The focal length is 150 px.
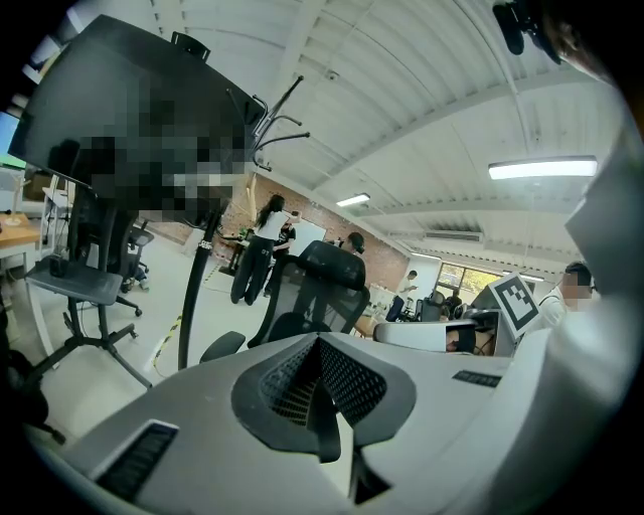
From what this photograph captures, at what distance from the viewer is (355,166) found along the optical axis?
8.087 feet

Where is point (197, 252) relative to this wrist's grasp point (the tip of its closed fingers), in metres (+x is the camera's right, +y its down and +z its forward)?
(-0.453, -0.053, 0.368)

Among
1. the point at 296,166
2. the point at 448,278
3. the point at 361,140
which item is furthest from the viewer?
the point at 448,278

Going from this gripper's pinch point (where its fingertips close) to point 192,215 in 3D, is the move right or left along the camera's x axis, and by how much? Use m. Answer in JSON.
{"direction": "left", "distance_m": 0.455}

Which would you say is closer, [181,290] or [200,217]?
[200,217]

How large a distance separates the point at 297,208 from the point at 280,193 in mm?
631

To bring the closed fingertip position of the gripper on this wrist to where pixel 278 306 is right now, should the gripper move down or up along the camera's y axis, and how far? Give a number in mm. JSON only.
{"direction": "down", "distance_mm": 214}

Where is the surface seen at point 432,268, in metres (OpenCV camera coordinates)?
(4.374, 0.580, 5.015)

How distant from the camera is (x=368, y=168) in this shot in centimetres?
260.8

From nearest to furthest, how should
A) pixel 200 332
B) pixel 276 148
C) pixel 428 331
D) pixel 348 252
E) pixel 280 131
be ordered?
pixel 428 331 < pixel 348 252 < pixel 200 332 < pixel 280 131 < pixel 276 148

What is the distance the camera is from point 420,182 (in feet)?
7.53

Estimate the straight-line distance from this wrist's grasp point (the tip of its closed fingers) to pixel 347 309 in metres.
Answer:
0.71

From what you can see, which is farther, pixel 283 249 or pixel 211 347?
pixel 283 249

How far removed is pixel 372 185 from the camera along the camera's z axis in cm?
313.6

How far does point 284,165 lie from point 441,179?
3.53 meters

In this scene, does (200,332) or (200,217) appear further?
(200,332)

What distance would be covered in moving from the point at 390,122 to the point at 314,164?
6.638 feet

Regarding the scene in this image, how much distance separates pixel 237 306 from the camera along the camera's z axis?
1.95 m

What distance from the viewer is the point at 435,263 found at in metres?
4.96

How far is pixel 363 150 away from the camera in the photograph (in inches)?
85.46

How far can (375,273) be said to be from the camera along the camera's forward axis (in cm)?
544.5

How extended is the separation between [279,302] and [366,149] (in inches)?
100.06

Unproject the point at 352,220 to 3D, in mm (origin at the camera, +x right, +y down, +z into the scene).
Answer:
(1135, -1060, 4854)

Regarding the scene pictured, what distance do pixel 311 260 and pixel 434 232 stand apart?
4.29 meters

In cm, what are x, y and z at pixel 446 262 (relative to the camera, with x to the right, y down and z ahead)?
(489.6, 34.7, 479.2)

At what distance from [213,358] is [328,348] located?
0.51m

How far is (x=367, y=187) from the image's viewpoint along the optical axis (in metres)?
3.30
